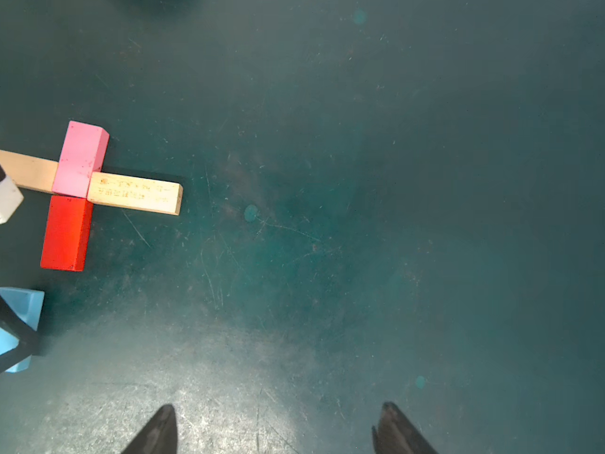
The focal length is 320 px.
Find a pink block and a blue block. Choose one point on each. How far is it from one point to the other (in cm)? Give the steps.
Pink block: at (86, 140), depth ~ 28.2 cm
Blue block: at (24, 300), depth ~ 25.9 cm
Difference across the image ~ 13.6 cm
Depth difference = 28.2 - 25.9 = 2.3 cm
Total distance = sqrt(difference across the image**2 + depth difference**2) = sqrt(13.6**2 + 2.3**2) = 13.8 cm
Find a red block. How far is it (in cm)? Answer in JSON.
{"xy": [68, 226], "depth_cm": 27.3}
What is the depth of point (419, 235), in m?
0.31
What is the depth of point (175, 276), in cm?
28.8
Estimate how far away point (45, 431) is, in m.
0.27
